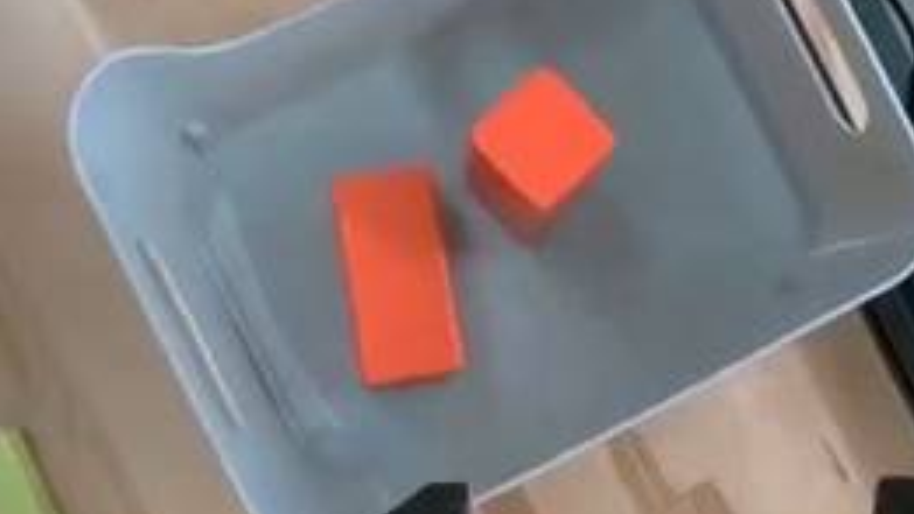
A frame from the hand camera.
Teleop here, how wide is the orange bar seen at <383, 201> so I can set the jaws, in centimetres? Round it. About 3 cm
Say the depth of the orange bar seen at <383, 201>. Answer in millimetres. About 337 mm
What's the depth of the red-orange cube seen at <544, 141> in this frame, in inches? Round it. About 12 in
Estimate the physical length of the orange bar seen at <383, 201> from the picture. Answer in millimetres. About 63 mm
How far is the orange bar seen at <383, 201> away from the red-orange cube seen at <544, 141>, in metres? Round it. About 0.06 m
